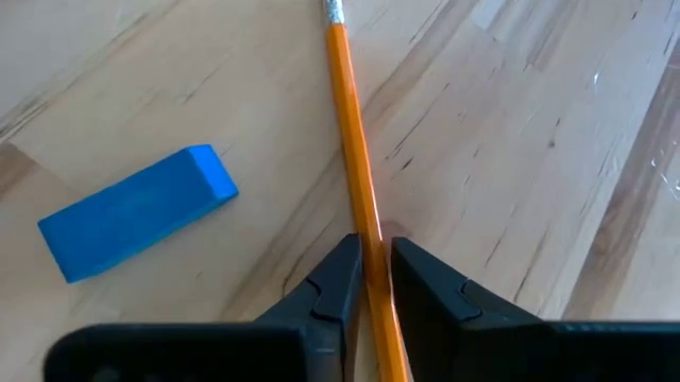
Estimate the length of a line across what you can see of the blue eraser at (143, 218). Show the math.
Real span ≈ 1.8 cm
Edges: (124, 179), (154, 241)
Span in the image = √((154 - 124)² + (241 - 179)²) = 69 px
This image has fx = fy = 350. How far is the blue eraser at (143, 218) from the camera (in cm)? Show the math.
Depth = focal length × real span / span in the image = 350 × 1.8 / 69 = 9.1 cm
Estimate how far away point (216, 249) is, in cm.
9.3
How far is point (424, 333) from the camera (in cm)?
7.6
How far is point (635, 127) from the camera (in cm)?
12.7
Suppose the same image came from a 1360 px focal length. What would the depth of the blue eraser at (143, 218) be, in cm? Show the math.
Depth = focal length × real span / span in the image = 1360 × 1.8 / 69 = 35.5 cm
